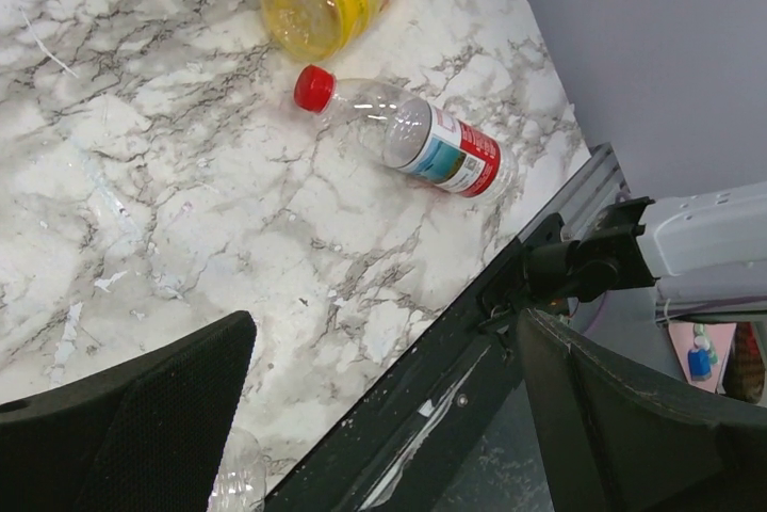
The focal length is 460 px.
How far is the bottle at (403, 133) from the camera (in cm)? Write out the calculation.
Real size ≈ 6.3 cm
Endpoints: (388, 167), (419, 98)
Apparent size = √((419 − 388)² + (167 − 98)²) = 76 px
Distance = focal length × real size ÷ apparent size = 460 × 6.3 ÷ 76 = 38.1 cm
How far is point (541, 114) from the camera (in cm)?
61.6
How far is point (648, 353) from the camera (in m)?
0.727
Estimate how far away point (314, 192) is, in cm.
37.3
